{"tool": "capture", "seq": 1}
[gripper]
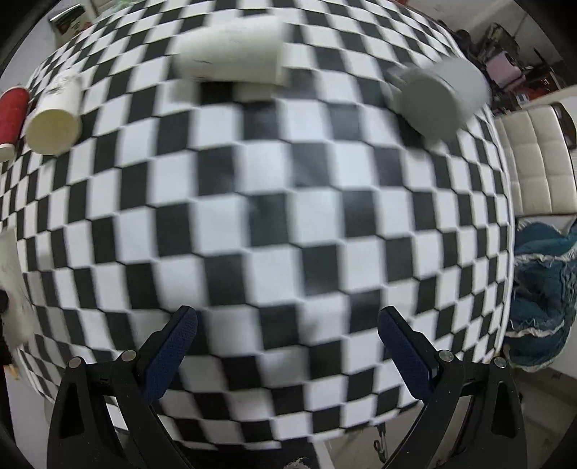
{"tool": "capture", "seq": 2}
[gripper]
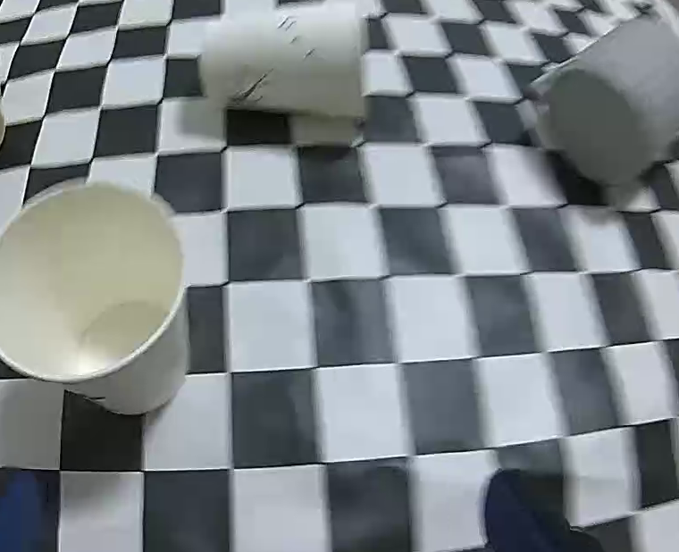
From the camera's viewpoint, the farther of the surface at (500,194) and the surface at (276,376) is the surface at (500,194).
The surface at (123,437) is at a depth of 0.229 m.
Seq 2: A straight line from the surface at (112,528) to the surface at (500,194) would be 0.275 m long.
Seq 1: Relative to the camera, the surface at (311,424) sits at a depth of 0.215 m.
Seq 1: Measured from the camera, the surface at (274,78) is 0.175 m away.
